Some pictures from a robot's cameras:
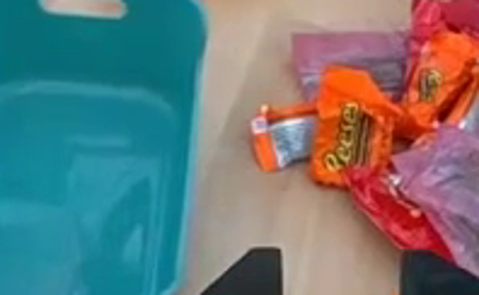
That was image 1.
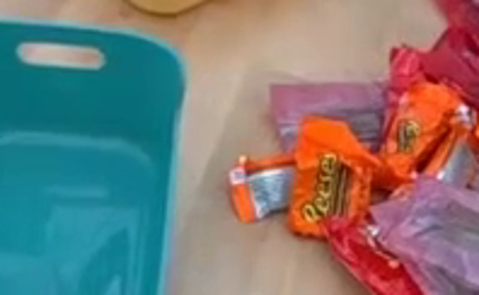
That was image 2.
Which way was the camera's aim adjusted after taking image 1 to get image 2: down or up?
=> up
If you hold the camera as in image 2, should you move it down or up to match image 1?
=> down
